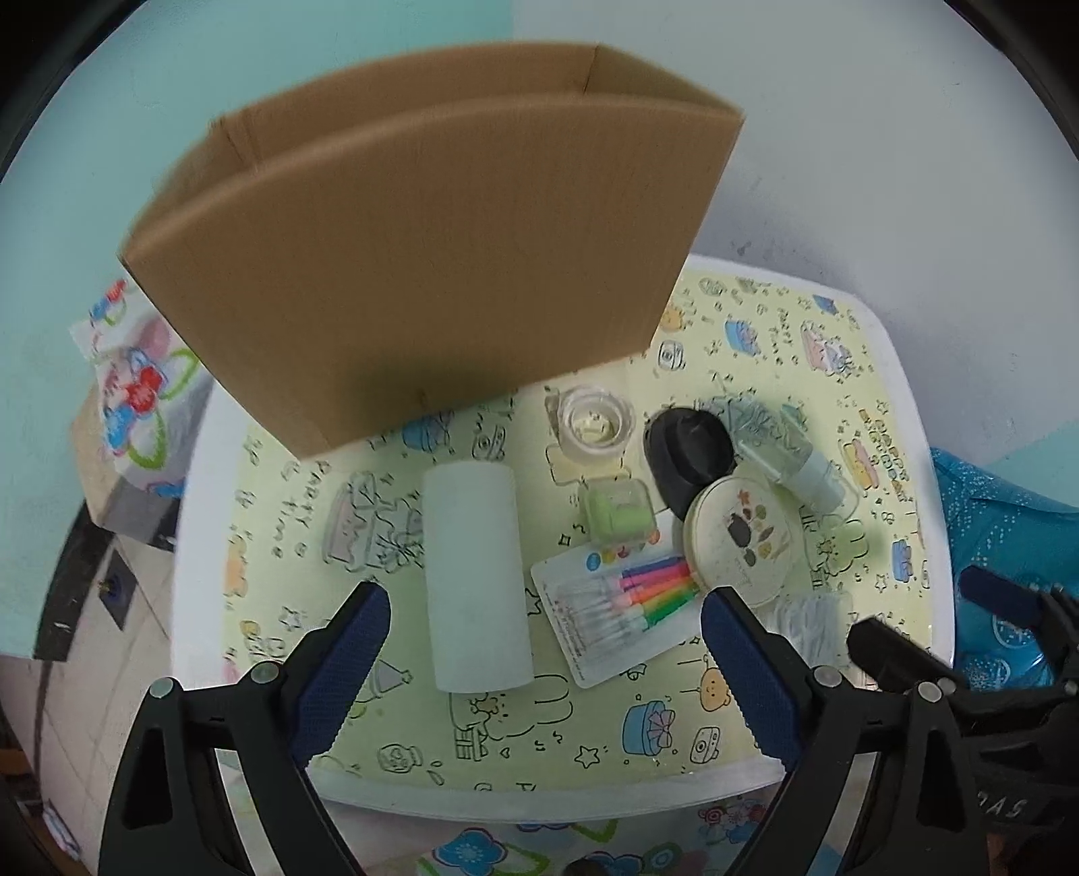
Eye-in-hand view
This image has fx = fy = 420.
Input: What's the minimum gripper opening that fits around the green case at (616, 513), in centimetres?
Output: 3.4 centimetres wide.
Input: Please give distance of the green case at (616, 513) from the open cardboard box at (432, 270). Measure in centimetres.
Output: Roughly 13.5 centimetres in a straight line.
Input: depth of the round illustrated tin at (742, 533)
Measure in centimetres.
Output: Roughly 19.7 centimetres from the viewpoint.
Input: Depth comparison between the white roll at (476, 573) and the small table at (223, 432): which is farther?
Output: It's the small table.
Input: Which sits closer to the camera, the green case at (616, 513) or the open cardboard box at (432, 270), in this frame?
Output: The open cardboard box is closest.
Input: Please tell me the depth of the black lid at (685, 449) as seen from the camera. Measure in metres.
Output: That's 0.207 metres.
